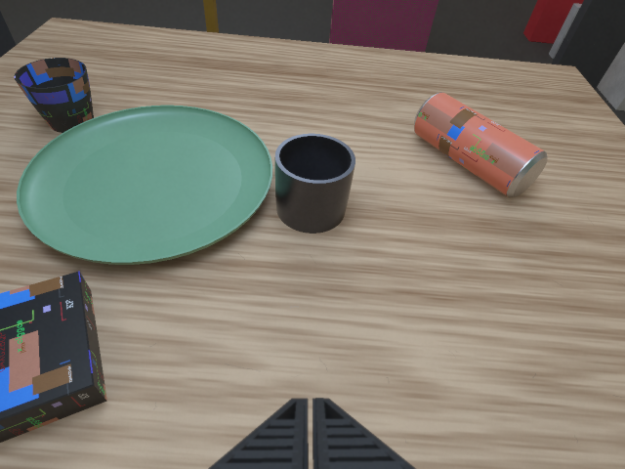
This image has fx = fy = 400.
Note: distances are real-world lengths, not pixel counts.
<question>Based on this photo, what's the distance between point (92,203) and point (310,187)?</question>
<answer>20 cm</answer>
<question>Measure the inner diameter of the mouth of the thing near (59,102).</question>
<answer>6 cm</answer>
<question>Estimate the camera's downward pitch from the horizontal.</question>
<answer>48°</answer>
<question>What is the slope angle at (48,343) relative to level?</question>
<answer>0°</answer>
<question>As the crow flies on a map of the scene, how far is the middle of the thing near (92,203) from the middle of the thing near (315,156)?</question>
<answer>15 cm</answer>
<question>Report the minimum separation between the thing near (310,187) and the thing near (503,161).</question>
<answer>13 cm</answer>
